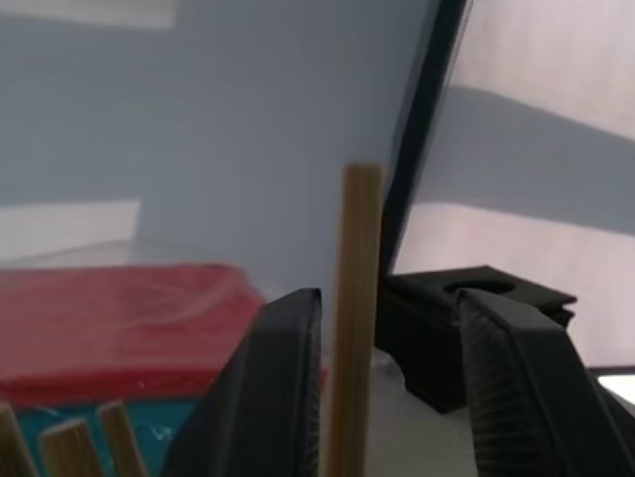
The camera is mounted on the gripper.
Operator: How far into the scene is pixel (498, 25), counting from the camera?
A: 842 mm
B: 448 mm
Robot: A
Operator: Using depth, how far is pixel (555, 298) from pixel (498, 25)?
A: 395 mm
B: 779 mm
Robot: A
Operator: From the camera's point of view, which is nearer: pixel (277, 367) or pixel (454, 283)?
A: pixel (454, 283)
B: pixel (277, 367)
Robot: B
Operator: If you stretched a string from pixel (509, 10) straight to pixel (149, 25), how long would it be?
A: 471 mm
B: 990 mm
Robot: A
